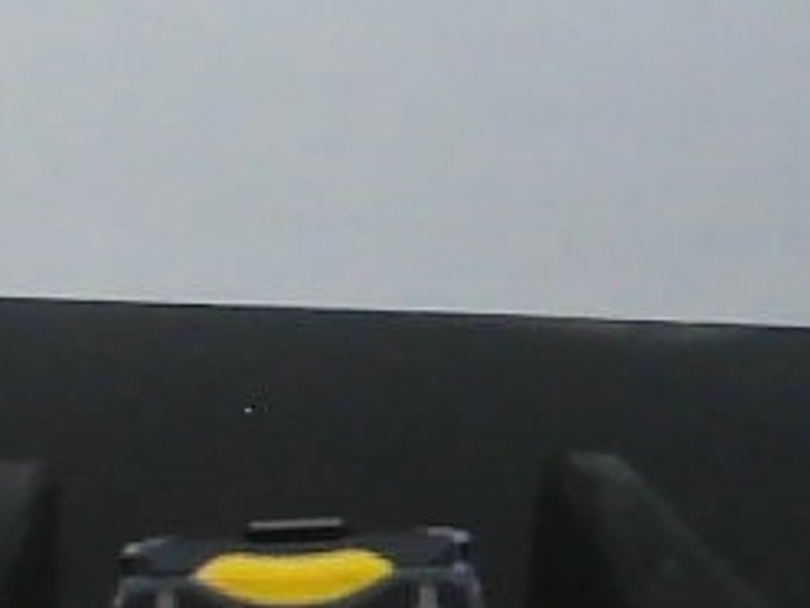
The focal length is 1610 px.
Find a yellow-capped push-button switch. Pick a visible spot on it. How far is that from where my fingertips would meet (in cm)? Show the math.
Where the fingertips would meet: at (299, 580), depth ≈ 12.0 cm
Yellow-capped push-button switch: at (308, 573), depth ≈ 11.0 cm
Forward = object depth - fingertip depth = 11.0 - 12.0 = -1.0 cm
Right of the fingertips ≈ 0.1 cm
Down from the fingertips ≈ -0.3 cm
Distance = sqrt(forward^2 + right^2 + down^2) = sqrt((-1.0)^2 + 0.1^2 + (-0.3)^2) = 1.0 cm
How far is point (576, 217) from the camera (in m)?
0.93
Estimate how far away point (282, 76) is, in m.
0.91
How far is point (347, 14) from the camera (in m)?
0.89
